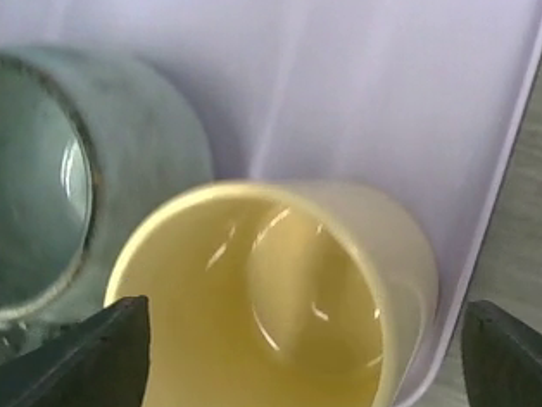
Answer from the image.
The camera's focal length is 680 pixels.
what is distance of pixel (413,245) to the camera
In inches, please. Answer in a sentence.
Pixel (413,245) lies at roughly 9.0 inches from the camera.
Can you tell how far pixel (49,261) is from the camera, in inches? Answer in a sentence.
Along the camera's viewing axis, pixel (49,261) is 10.1 inches out.
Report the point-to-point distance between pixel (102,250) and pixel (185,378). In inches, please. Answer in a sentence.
As the crow flies, pixel (102,250) to pixel (185,378) is 1.8 inches.
